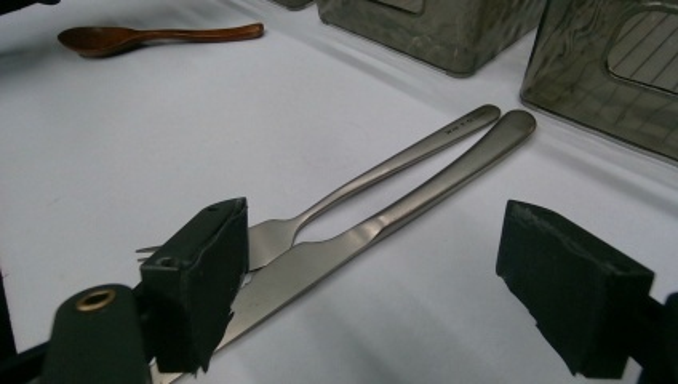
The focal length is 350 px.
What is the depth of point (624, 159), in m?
0.162
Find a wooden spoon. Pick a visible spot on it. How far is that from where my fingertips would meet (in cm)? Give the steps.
Where the fingertips would meet: pixel (366, 212), depth ≈ 11.2 cm
Wooden spoon: pixel (98, 42), depth ≈ 30.1 cm
Forward = object depth − fingertip depth = 30.1 − 11.2 = 18.9 cm
Right of the fingertips ≈ -21.9 cm
Down from the fingertips ≈ -13.7 cm
Total distance = √(forward² + right² + down²) = √(18.9² + (-21.9)² + (-13.7)²) = 32.0 cm
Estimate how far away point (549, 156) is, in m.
0.169
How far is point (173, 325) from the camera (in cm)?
6.4
